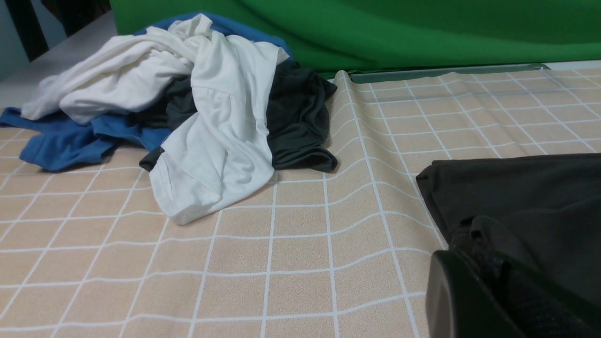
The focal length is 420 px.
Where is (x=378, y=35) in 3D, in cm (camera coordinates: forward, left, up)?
(62.6, -11.2, 20.4)

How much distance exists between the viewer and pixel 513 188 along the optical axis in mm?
372

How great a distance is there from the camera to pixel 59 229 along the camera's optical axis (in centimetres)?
38.1

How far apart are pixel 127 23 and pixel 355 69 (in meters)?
0.349

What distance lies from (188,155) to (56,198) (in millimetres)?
135

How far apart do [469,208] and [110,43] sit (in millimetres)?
450

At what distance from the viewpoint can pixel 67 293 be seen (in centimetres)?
31.8

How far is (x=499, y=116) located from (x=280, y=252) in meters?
0.328

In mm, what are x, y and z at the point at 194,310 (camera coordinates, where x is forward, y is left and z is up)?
(296, 75, -95)

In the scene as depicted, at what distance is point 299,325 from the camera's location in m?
0.279

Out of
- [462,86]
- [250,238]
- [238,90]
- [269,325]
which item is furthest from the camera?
[462,86]

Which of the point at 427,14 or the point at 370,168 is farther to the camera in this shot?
the point at 427,14

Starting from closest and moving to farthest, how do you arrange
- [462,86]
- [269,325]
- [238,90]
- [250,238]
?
[269,325] < [250,238] < [238,90] < [462,86]

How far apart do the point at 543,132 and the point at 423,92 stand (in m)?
0.159

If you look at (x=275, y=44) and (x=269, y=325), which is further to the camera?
(x=275, y=44)

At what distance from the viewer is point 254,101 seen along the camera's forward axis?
0.470 meters

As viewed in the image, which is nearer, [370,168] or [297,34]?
[370,168]

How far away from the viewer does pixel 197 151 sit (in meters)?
0.435

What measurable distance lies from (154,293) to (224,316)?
0.195 feet

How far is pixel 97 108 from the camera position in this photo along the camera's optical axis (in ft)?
1.676

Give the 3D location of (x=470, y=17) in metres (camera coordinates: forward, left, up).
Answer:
(0.616, -0.243, 0.227)

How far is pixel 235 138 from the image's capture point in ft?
1.430

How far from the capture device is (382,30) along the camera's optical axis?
2.043ft
